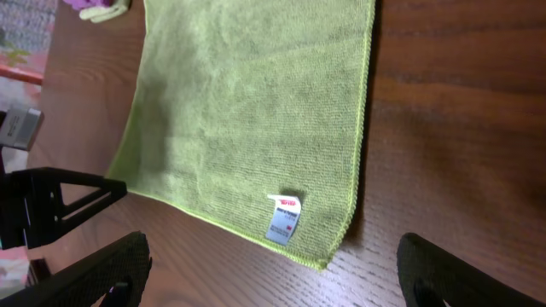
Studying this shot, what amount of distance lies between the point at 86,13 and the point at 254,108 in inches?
17.30

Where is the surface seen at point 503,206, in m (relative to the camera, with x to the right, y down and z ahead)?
(0.102, 0.024, 0.120)

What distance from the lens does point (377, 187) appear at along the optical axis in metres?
0.155

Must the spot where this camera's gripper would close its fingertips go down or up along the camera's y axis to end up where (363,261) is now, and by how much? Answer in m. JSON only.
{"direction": "down", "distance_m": 0.027}

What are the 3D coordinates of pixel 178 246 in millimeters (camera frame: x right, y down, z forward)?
(-89, 91, 267)

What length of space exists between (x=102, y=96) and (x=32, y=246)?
0.914ft

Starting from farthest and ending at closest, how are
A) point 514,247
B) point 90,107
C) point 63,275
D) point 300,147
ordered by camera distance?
point 90,107, point 300,147, point 514,247, point 63,275

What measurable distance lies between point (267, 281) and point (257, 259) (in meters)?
0.017

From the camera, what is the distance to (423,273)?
0.255ft

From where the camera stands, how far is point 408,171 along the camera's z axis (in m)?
0.146

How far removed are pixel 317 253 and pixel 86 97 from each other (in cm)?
50.9

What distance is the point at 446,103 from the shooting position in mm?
138

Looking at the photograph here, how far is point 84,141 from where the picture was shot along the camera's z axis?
18.37 inches

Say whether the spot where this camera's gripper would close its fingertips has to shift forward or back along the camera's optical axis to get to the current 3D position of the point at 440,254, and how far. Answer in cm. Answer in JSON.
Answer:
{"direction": "back", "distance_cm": 1.8}

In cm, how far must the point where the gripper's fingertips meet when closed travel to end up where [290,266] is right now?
10.1

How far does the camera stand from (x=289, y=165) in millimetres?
192

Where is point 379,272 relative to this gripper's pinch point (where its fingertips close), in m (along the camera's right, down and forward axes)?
(0.059, 0.030, 0.055)

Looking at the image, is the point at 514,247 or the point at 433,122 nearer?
the point at 514,247

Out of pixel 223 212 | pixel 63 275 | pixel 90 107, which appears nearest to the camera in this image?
pixel 63 275

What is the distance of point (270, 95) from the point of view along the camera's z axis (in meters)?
0.211

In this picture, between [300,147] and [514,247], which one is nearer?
[514,247]

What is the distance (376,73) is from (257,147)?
0.323ft

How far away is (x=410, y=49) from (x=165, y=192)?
251 millimetres

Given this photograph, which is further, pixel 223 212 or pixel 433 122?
pixel 223 212

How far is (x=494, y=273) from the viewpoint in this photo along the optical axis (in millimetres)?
120

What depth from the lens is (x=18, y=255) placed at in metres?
1.022

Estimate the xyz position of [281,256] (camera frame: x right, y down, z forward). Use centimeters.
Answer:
(0.7, 7.2, 19.1)
